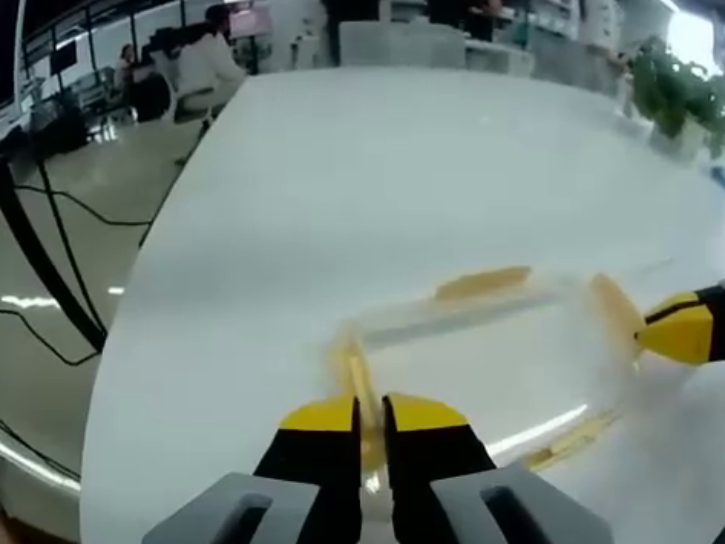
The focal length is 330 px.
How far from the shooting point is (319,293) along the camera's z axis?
0.248m

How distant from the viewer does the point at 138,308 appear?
23.2 cm

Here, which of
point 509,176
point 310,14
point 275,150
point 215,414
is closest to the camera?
point 215,414

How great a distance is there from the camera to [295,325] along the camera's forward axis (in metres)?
0.225

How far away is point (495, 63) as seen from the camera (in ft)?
8.351

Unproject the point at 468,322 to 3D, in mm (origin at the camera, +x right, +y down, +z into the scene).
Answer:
(71, 35, 212)

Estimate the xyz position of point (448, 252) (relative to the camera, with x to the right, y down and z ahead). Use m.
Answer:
(0.075, -0.017, 0.280)

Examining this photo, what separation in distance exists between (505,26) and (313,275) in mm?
4635

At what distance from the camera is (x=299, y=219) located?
32.2 centimetres

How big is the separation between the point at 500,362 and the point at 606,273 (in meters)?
0.167

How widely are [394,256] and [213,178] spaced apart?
29.3 cm

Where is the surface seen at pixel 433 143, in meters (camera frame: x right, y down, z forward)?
(0.111, -0.200, 0.474)

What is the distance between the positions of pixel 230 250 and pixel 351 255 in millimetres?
115

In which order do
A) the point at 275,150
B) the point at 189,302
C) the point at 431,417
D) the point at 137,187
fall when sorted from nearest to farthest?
the point at 431,417 < the point at 189,302 < the point at 275,150 < the point at 137,187

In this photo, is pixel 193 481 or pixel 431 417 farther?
pixel 193 481

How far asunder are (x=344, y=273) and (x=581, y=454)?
219mm

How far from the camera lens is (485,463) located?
0.064 metres

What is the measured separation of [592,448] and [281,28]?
454.6cm

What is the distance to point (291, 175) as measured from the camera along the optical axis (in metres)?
0.400

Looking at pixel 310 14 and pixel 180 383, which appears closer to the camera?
pixel 180 383

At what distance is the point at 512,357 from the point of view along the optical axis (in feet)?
0.621

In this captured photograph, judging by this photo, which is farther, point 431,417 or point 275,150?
point 275,150

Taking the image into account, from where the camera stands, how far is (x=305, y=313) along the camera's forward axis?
23.3 centimetres
